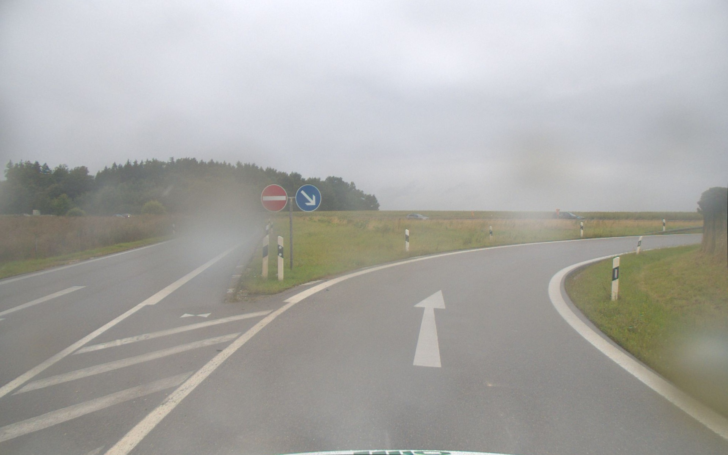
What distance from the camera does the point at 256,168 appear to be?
17185 millimetres

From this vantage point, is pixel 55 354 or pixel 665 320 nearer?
pixel 55 354

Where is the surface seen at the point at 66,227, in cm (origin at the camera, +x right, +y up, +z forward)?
(-1707, -20, 3446)

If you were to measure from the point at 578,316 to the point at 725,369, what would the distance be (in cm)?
378

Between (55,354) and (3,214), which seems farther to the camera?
(3,214)

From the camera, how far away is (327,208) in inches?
691

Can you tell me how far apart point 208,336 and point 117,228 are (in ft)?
125

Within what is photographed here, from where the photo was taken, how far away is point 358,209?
17538 mm

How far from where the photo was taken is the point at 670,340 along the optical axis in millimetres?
8404

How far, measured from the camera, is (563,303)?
12.5 meters

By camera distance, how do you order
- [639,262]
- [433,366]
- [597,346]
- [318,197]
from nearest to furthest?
[433,366] → [597,346] → [318,197] → [639,262]

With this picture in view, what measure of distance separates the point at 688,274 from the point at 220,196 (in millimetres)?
13097

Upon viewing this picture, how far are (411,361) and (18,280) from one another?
15.1 m

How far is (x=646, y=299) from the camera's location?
13763mm

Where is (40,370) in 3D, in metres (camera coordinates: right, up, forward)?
(-3.27, -1.38, 6.08)

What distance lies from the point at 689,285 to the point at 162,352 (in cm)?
1306

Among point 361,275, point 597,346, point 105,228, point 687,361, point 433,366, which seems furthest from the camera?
point 105,228

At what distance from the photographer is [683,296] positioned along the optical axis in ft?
46.4

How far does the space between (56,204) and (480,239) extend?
73.7ft

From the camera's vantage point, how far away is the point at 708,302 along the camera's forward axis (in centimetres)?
1288

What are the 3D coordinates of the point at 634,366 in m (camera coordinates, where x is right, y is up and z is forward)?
(3.00, -1.54, 6.93)

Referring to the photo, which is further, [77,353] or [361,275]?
[361,275]

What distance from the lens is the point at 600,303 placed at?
12.1 metres
